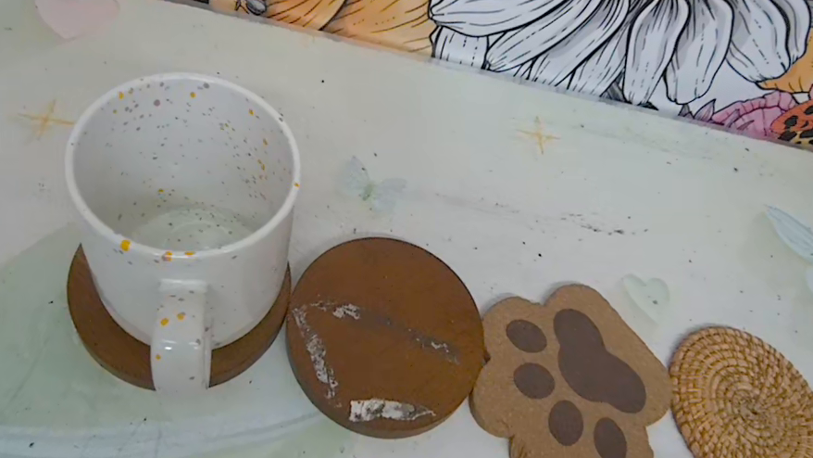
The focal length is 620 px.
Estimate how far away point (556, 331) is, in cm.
37.3
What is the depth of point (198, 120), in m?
0.28
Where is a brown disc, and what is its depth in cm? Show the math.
Position in the image: (382, 316)
Edges: (340, 424), (426, 251)
Apparent size = sqrt((426 - 340)**2 + (424 - 251)**2) = 193 px
True size ~ 10.8 cm
Distance = focal length * true size / apparent size = 620 * 10.8 / 193 = 34.7 cm
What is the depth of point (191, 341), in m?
0.22
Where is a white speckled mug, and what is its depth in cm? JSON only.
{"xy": [179, 150], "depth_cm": 29.7}
